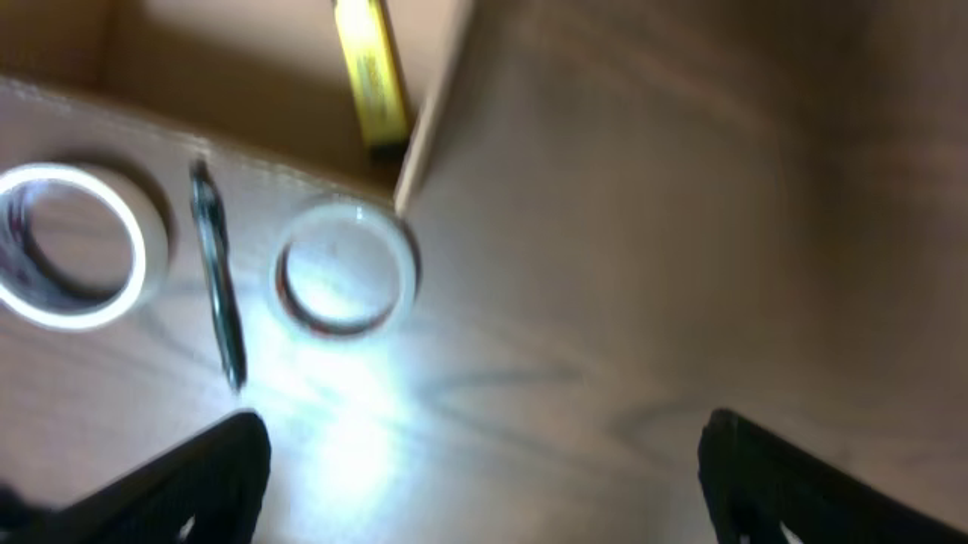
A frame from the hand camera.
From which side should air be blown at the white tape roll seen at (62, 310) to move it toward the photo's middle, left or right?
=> left
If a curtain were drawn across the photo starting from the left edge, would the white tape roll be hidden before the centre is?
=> yes
